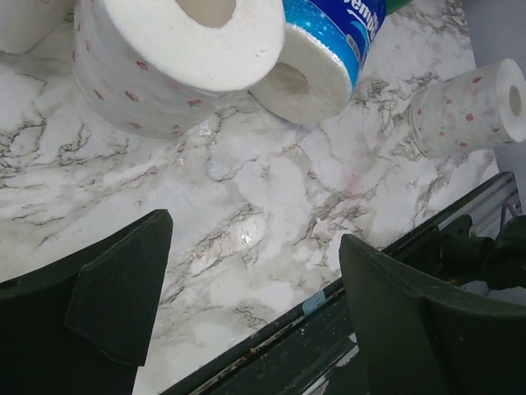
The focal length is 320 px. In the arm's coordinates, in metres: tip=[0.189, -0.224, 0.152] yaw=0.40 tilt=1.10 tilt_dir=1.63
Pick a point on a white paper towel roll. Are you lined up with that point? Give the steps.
White paper towel roll: at (28, 20)
Spot straight below the gripper: (163, 242)
Gap right in the picture ≈ -0.098 m
Gap up in the picture ≈ 0.127 m
Picture right, in the arm's axes = (cos(yaw), sin(yaw)) = (cos(0.40), sin(0.40)) = (0.921, 0.389)
Picture up, in the arm's axes = (-sin(yaw), cos(yaw)) = (-0.389, 0.921)
Move = gap right × picture right + gap up × picture up = -0.098 × (0.921, 0.389) + 0.127 × (-0.389, 0.921) = (-0.140, 0.079) m
New position = tip + move = (0.189, -0.224) + (-0.140, 0.079) = (0.049, -0.145) m
Distance to move = √((-0.140)² + 0.079²) = 0.161 m
Lined up (within 0.02 m)? 0.161 ≥ 0.02, so no
